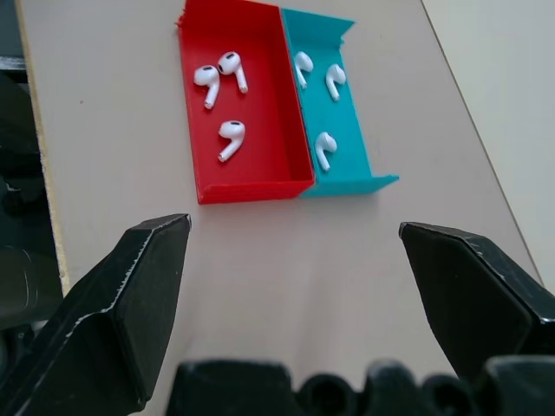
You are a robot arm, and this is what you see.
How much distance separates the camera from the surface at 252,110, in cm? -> Roughly 27.0 cm.
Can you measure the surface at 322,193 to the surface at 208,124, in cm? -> Roughly 9.9 cm.
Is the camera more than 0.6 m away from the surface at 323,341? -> No.
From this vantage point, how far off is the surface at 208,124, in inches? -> Roughly 9.9 in.
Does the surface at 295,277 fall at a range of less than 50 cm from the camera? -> Yes.
